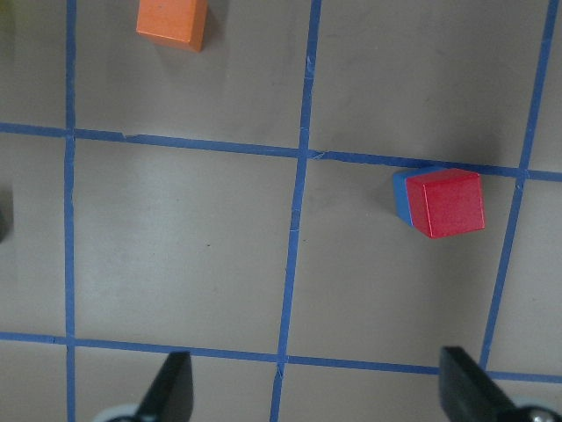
viewer distance to pixel column 319, row 138:
43.0 cm
real distance pixel column 501, row 355 to pixel column 319, row 138:
33.3 cm
estimated depth of pixel column 410, row 355:
47.8 cm
range pixel column 45, row 191 to pixel column 410, row 355:
45.0 cm
distance pixel column 205, row 294 to pixel column 526, row 111:
39.8 cm
